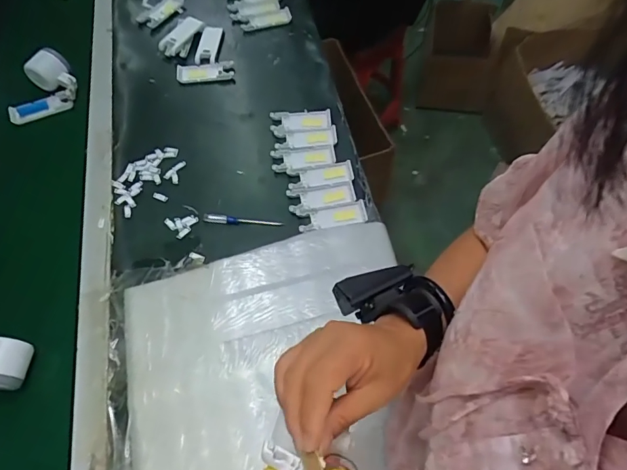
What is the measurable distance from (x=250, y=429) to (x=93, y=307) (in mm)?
274

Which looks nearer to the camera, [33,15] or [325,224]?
[325,224]

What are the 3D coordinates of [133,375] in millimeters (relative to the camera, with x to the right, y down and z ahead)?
(-228, 178, 548)

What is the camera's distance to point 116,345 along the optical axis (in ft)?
1.852

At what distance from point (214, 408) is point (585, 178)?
1.530 ft

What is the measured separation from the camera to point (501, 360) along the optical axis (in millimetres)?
282

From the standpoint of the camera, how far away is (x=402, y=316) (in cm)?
36.0

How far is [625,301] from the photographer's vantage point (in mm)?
233

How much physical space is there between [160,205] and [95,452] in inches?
13.78

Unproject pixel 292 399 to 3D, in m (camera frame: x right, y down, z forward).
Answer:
(-0.014, 0.109, 0.287)

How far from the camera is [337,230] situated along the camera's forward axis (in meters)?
0.659

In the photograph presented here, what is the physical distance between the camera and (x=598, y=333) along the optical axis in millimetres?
243

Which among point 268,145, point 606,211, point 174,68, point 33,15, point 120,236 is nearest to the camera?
point 606,211

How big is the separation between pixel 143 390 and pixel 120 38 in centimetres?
67.6

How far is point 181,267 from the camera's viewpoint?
0.631m

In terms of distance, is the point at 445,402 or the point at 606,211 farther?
the point at 445,402

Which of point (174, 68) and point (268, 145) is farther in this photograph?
point (174, 68)

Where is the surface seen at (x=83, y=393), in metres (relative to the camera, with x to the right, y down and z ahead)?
(-0.287, 0.199, 0.542)

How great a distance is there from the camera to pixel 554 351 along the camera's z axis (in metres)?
0.260

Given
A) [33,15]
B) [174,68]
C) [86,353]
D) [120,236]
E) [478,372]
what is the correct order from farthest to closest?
1. [33,15]
2. [174,68]
3. [120,236]
4. [86,353]
5. [478,372]

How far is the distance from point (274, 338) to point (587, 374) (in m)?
0.400

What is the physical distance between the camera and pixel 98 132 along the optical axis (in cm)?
73.9

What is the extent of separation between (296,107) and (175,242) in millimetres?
316
